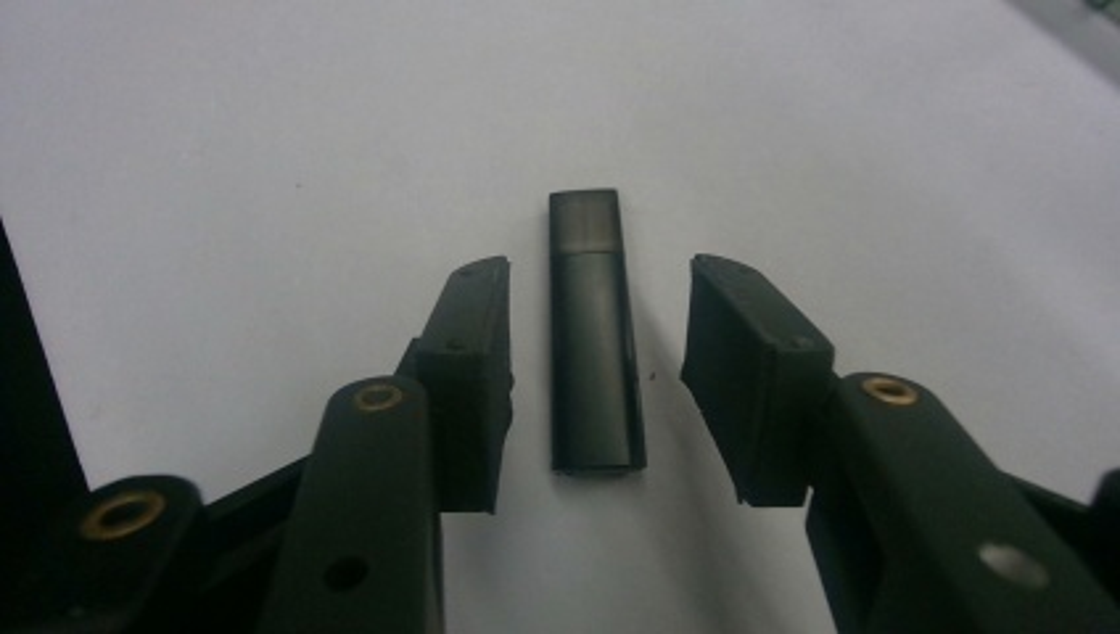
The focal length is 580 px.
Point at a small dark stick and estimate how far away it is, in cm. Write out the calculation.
Location: (595, 328)
Endpoints: (593, 190), (599, 470)
Size in pixels = √((599 − 593)² + (470 − 190)²) = 280 px
True size ≈ 6.0 cm
Depth = focal length × true size / size in pixels = 580 × 6.0 / 280 = 12.4 cm
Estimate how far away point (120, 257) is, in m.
0.138
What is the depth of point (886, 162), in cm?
13.3
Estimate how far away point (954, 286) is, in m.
0.123
